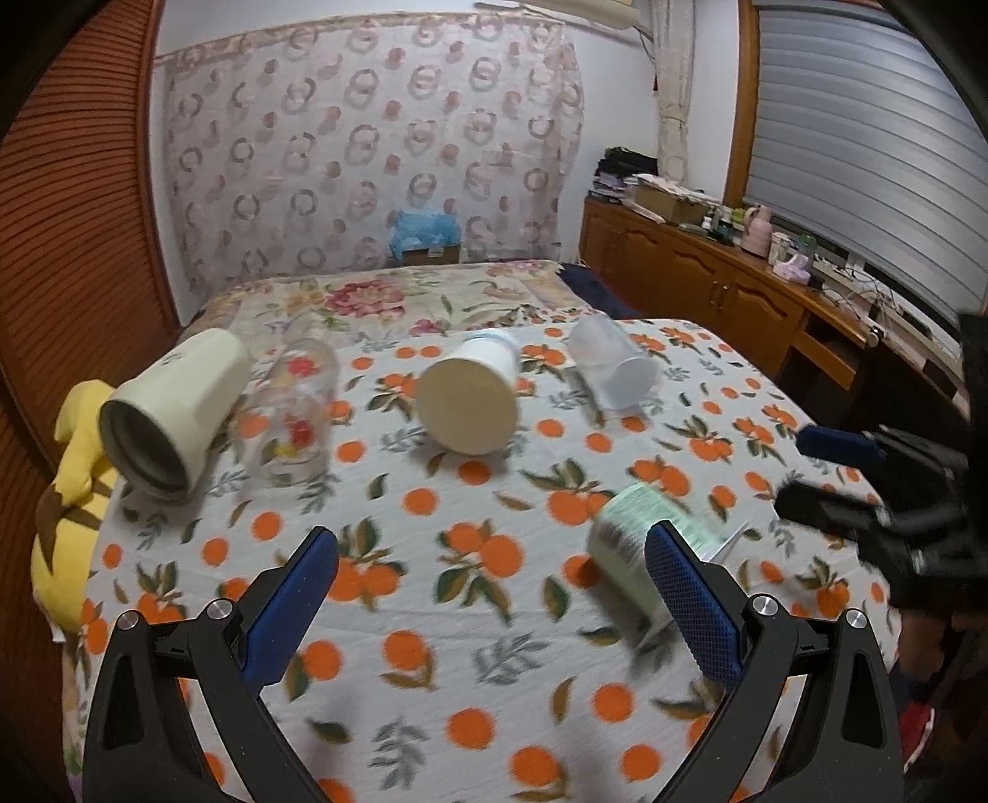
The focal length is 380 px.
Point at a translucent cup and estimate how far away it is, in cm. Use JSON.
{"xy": [612, 365], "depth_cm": 27.6}
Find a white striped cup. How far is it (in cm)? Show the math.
Position in the image: (476, 396)
Edges: (414, 392), (517, 392)
Span in the image = 517 - 414 = 103 px
True span ≈ 6.6 cm
Depth = focal length · true span / span in the image = 380 · 6.6 / 103 = 24.3 cm
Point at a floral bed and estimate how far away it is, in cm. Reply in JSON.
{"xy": [396, 297], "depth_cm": 113.1}
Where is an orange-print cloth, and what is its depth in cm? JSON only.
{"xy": [433, 544], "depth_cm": 20.4}
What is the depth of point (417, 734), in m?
0.12
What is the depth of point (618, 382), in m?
0.29
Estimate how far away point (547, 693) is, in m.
0.14
